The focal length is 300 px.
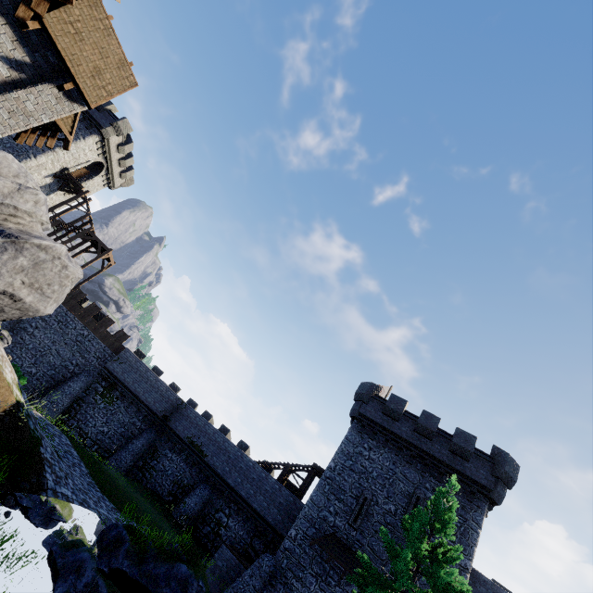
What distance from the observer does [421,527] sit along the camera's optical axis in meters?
12.3

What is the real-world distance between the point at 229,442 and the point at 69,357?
57.5ft

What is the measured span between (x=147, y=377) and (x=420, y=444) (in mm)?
26191

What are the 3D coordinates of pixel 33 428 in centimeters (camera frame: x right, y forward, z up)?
(-1029, 1162, -517)

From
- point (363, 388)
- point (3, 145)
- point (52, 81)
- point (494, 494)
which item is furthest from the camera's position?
point (3, 145)

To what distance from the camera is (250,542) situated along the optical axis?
22.7 meters

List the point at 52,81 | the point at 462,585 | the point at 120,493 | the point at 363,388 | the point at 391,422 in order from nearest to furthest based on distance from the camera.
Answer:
the point at 52,81 → the point at 462,585 → the point at 120,493 → the point at 391,422 → the point at 363,388

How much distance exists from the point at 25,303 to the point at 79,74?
837cm

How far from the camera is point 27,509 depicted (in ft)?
116

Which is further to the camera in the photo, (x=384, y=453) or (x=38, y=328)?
(x=38, y=328)

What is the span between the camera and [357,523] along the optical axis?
1955cm

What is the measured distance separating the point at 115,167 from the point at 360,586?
45.5m

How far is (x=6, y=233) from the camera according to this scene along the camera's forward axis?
6.21 metres

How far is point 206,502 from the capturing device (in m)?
24.8

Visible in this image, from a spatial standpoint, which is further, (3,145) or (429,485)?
(3,145)

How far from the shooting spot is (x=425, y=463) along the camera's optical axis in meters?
21.2

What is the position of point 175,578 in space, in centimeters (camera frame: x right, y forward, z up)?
(-435, 1066, -1014)

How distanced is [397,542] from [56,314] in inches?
1357

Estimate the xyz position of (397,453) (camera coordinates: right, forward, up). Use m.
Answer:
(7.45, 21.98, -11.64)

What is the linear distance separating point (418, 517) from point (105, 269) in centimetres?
3715

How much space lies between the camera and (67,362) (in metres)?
28.5

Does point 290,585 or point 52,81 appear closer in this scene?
point 52,81

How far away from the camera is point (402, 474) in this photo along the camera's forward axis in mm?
21156
